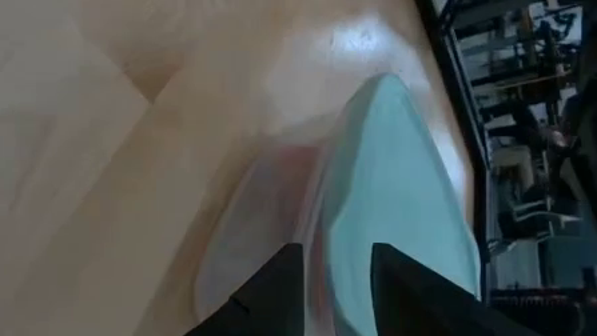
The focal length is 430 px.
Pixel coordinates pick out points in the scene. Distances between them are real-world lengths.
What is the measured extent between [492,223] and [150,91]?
0.660 meters

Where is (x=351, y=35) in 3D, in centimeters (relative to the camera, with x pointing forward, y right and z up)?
(36.7, 4.5, 11.1)

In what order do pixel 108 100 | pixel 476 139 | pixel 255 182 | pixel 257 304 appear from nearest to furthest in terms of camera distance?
1. pixel 257 304
2. pixel 108 100
3. pixel 255 182
4. pixel 476 139

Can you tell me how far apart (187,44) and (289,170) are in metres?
0.091

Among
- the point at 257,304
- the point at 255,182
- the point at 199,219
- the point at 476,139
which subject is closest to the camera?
the point at 257,304

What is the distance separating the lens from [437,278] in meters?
0.082

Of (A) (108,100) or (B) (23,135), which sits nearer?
(B) (23,135)

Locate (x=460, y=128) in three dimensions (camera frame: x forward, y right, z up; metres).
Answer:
(0.694, 0.258, 0.062)

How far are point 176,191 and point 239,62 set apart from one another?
85 millimetres

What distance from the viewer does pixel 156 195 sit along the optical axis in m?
0.170

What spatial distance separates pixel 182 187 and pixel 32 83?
6.7cm

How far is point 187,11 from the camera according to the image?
0.665 ft

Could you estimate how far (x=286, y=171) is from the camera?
0.824 ft

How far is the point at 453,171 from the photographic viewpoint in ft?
1.984

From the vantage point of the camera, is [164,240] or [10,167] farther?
[164,240]

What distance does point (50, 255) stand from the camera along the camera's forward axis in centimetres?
13.2

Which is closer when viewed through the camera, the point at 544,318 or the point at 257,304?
the point at 257,304

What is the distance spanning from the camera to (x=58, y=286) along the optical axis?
5.20 inches

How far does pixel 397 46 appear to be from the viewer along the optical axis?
474mm

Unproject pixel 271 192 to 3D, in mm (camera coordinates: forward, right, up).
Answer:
(235, -14, -14)

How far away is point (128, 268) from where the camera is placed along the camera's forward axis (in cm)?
15.4

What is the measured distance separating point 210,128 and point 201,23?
0.170 feet

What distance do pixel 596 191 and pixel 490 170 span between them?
1.837 feet
